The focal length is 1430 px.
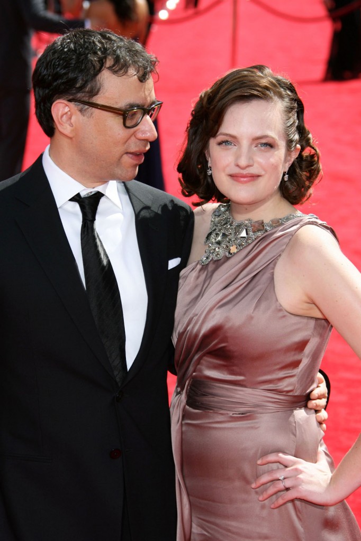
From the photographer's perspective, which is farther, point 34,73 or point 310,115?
point 310,115

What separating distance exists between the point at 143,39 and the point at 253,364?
4.98 metres

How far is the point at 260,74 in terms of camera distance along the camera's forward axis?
435 centimetres

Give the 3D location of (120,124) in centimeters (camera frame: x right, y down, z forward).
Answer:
(-18, -43, 425)

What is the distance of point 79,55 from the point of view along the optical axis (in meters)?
4.20

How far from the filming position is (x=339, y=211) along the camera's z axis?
487 inches

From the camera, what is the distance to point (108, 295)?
399cm

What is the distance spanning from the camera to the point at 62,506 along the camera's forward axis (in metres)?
4.03

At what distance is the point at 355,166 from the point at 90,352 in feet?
35.0

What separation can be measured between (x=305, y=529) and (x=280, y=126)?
1.20 meters

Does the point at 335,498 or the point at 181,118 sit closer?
the point at 335,498

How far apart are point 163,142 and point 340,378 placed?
7.40 meters

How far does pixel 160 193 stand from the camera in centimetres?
478

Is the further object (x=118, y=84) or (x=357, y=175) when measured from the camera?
(x=357, y=175)

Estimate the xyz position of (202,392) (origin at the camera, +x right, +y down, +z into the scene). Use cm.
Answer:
(7, 36, 428)

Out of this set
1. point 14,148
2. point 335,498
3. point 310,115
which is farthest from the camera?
point 310,115

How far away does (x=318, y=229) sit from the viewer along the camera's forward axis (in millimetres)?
3982

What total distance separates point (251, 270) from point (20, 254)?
752 mm

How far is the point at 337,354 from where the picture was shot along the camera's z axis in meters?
8.63

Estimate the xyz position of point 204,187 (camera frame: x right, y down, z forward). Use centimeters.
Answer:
(8, -29, 497)

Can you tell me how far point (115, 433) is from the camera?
4.02m

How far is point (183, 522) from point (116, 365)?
677mm

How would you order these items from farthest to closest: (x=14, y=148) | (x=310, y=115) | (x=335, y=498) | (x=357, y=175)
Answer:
(x=310, y=115) > (x=357, y=175) > (x=14, y=148) > (x=335, y=498)
